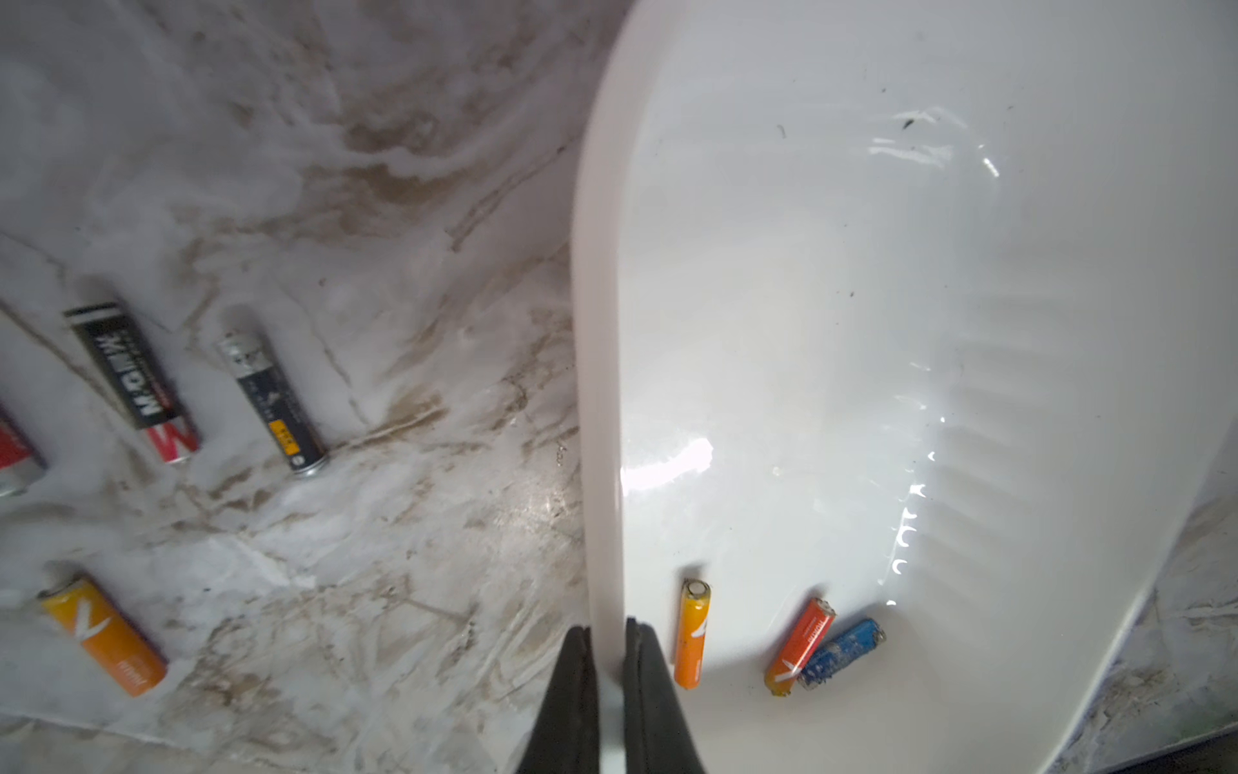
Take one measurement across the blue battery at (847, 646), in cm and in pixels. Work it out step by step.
True size: about 4.3 cm
Edges: (799, 678), (879, 626)
Size in pixels = sqrt((879 - 799)^2 + (678 - 626)^2) = 95 px
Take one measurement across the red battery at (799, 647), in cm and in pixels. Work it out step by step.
True size: about 4.6 cm
Edges: (772, 693), (826, 603)
Size in pixels = sqrt((826 - 772)^2 + (693 - 603)^2) = 105 px
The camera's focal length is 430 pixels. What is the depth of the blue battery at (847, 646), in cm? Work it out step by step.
Distance = focal length * true size / size in pixels = 430 * 4.3 / 95 = 19.5 cm
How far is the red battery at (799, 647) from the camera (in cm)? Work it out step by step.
Distance = focal length * true size / size in pixels = 430 * 4.6 / 105 = 18.8 cm
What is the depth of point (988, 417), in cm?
16.2
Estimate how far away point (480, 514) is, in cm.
15.5
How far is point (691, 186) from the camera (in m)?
0.124
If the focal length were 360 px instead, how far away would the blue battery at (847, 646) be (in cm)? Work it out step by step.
Distance = focal length * true size / size in pixels = 360 * 4.3 / 95 = 16.3 cm
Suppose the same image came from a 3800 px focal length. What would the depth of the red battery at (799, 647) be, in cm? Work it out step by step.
Distance = focal length * true size / size in pixels = 3800 * 4.6 / 105 = 166.5 cm
